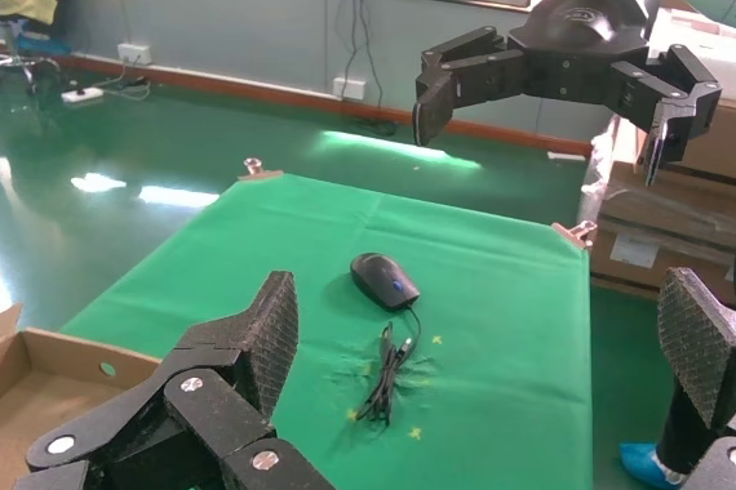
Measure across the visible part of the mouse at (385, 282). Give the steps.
Physical span ≈ 9.5 cm
Opposite edges: (358, 255), (409, 306)
Apparent span = √((409 - 358)² + (306 - 255)²) = 72 px
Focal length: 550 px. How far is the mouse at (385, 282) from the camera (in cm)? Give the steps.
Depth = focal length × physical span / apparent span = 550 × 9.5 / 72 = 72.6 cm
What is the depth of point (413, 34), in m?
2.676
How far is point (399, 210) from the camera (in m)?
0.821
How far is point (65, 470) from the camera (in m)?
0.084
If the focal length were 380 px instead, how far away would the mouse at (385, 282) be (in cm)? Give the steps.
Depth = focal length × physical span / apparent span = 380 × 9.5 / 72 = 50.1 cm
